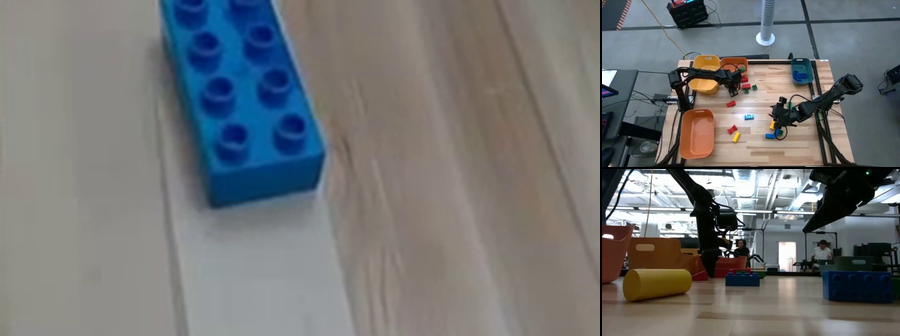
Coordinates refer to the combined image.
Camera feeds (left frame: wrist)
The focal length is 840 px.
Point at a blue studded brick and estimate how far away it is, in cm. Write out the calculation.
Location: (241, 88)
Edge pixels: (184, 106), (299, 74)
Apparent size = √((299 − 184)² + (106 − 74)²) = 119 px
True size ≈ 3.3 cm
Depth = focal length × true size ÷ apparent size = 840 × 3.3 ÷ 119 = 23.3 cm
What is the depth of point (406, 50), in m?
0.279
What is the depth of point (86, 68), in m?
0.249
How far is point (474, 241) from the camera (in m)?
0.252
